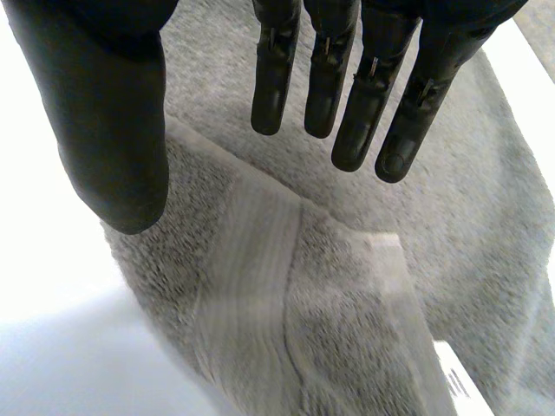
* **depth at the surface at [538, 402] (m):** 0.213
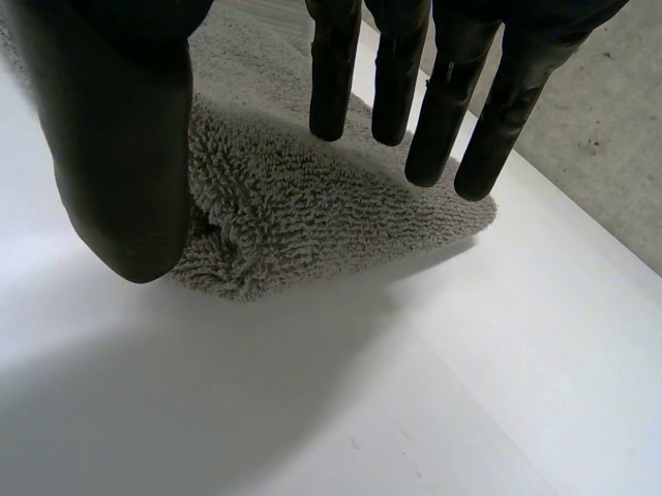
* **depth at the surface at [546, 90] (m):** 0.605
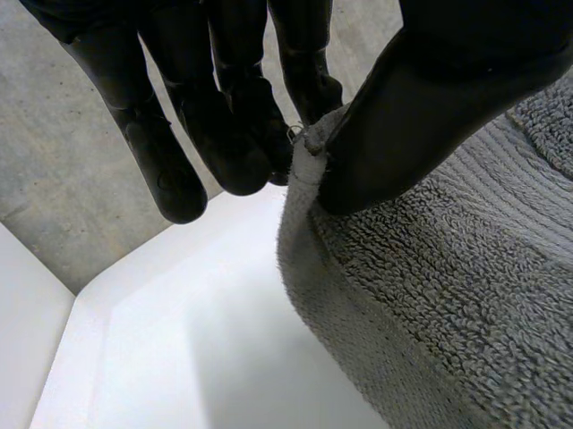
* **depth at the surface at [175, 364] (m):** 0.256
